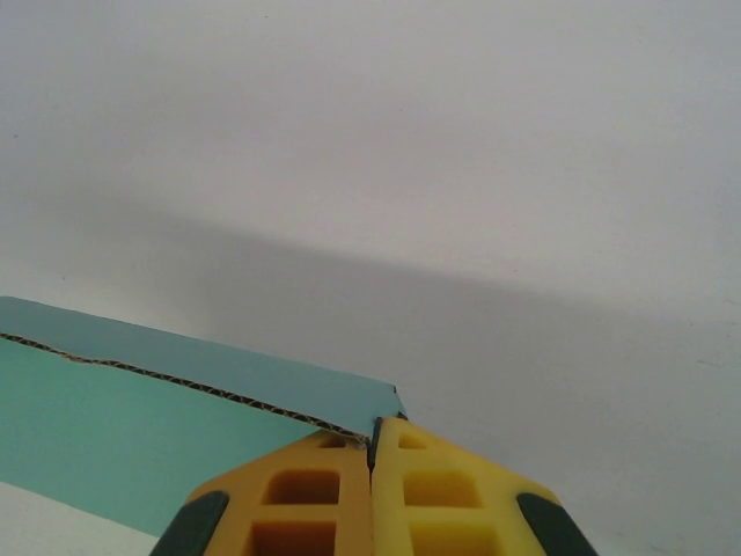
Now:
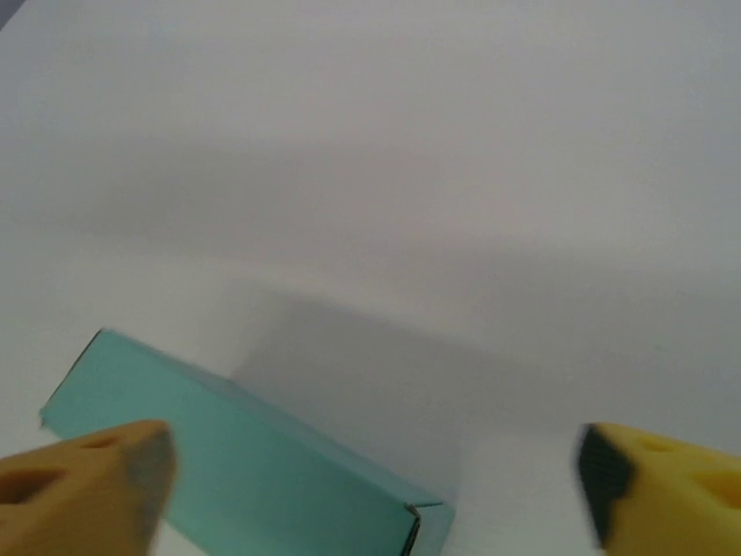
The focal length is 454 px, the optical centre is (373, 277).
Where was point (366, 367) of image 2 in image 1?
[361, 367]
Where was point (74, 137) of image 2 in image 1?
[60, 95]
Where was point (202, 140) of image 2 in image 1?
[197, 107]
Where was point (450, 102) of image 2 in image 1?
[473, 82]
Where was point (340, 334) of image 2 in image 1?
[334, 327]
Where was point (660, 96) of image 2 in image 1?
[709, 89]
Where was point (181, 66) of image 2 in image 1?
[182, 28]
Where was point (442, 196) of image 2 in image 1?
[459, 182]
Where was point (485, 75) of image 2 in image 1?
[513, 56]
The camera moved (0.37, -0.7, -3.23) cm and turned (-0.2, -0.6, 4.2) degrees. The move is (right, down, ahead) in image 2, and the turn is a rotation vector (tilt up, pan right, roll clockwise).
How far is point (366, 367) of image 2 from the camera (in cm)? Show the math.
Match in image 1: (361, 367)
Lens distortion: small
Corrected for the turn = (361, 367) rotated by (0.2, 0.6, -4.2) degrees = (372, 366)
Disparity in x = 372 - 366 = 6 px, too small to triangulate
Depth by eye ≈ 26.1 cm
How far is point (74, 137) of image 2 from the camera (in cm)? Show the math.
Match in image 1: (60, 95)
Lens distortion: small
Corrected for the turn = (60, 95) rotated by (0.2, 0.6, -4.2) degrees = (54, 118)
Disparity in x = 54 - 74 = -20 px
Pixels from centre = 54 - 373 = -319 px
Depth = (focal length × move right - pixels from centre × move ahead) / disparity = (454 × 0.37 - (-319) × (-3.23)) / (-20) = (167.98 - 1030.37) / (-20) = -862.39 / (-20) = 43.1 cm
